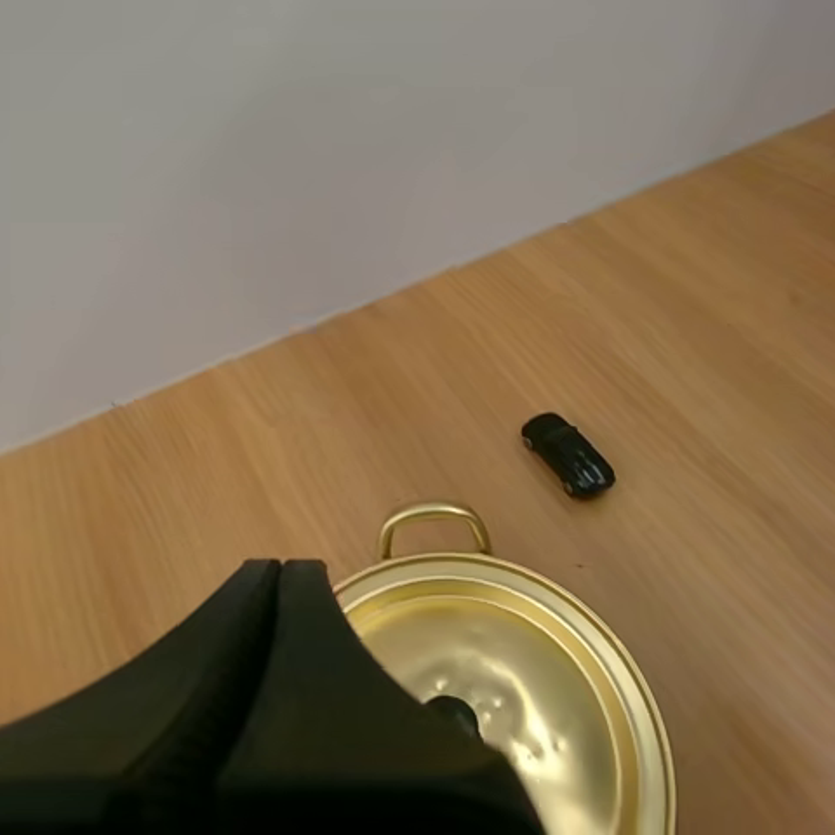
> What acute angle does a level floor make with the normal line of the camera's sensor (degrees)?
52
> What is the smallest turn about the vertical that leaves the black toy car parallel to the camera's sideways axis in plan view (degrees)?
60
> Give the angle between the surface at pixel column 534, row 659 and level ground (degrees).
3
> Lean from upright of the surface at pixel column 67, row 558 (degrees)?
90
